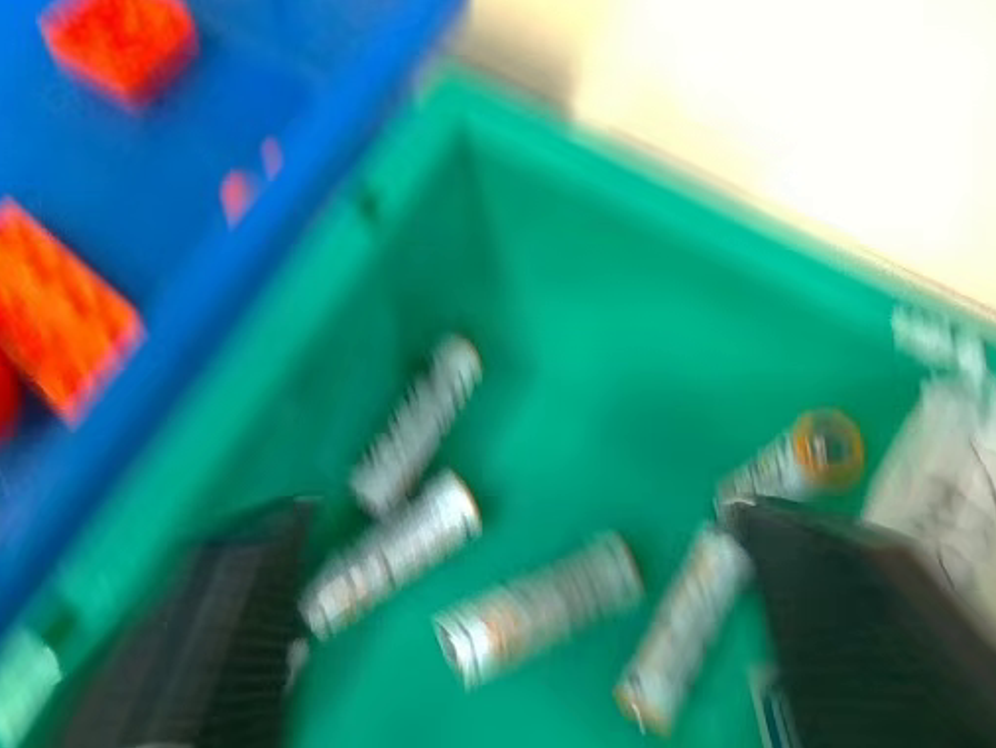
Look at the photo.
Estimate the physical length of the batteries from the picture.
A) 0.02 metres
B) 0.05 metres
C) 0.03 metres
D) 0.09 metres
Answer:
B)
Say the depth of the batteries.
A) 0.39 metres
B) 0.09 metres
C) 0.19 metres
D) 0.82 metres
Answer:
C)
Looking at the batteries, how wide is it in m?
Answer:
0.02 metres.
